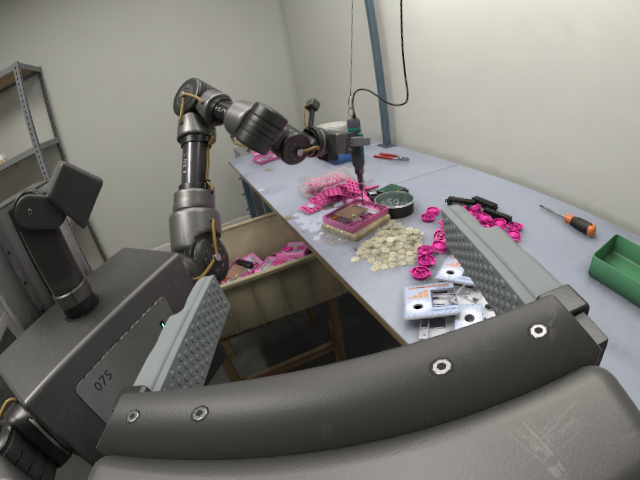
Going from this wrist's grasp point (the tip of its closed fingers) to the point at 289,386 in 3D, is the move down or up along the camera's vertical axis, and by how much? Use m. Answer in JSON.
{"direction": "down", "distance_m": 0.020}

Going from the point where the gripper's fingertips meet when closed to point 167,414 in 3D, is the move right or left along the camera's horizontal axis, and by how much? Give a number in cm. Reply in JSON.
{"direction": "left", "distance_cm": 3.9}

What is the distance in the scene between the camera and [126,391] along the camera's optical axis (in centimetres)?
8.6

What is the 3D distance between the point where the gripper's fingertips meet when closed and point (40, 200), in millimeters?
403

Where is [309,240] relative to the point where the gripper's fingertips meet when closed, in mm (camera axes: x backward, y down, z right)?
(-687, -8, -31)

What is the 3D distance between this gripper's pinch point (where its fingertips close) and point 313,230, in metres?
0.731

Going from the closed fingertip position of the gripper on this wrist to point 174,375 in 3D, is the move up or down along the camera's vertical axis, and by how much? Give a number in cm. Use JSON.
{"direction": "down", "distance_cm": 3.7}

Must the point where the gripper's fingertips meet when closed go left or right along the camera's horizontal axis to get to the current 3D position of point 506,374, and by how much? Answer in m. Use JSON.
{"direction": "right", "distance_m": 0.028}

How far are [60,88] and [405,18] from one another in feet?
7.574

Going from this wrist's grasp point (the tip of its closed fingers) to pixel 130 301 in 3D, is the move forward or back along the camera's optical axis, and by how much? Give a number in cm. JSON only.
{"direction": "forward", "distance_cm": 27.0}

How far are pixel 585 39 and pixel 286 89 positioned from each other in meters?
2.233

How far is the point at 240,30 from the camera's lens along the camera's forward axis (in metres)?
2.093

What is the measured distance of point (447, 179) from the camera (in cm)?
106.2

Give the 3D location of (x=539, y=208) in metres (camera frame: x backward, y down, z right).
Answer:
(-0.793, -0.090, 0.628)

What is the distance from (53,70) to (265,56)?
65.13 inches

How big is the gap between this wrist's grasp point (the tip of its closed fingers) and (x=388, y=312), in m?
0.447

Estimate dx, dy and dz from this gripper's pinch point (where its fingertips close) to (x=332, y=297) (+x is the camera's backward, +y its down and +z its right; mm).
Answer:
(-963, 187, 39)

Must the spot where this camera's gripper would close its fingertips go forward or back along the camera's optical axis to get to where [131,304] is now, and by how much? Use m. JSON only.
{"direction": "forward", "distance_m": 0.271}

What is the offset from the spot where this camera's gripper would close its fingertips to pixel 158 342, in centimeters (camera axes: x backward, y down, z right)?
(3.9, 3.0, -6.7)

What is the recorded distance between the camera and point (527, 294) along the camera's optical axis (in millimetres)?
78
